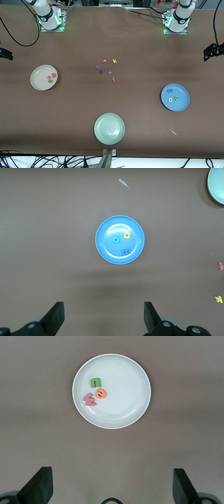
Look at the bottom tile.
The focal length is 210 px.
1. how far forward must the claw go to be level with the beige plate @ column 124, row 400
38.8 cm
